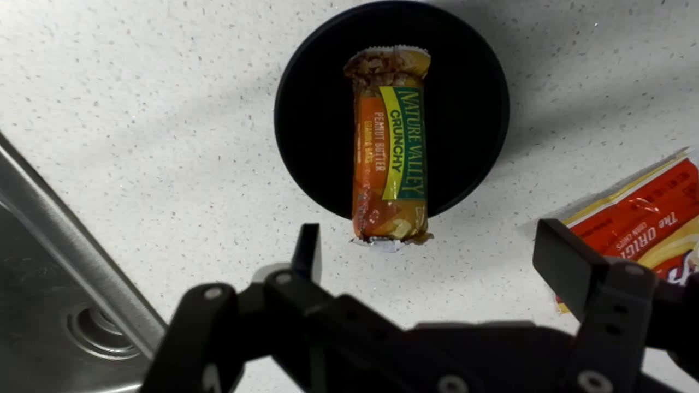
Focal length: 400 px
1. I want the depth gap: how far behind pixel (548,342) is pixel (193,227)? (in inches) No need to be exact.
Around 9 inches.
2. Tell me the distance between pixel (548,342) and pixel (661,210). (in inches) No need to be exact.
Around 10 inches.
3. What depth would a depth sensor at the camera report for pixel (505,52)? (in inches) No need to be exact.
Around 10 inches.
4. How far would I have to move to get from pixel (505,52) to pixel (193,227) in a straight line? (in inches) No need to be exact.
Around 10 inches.
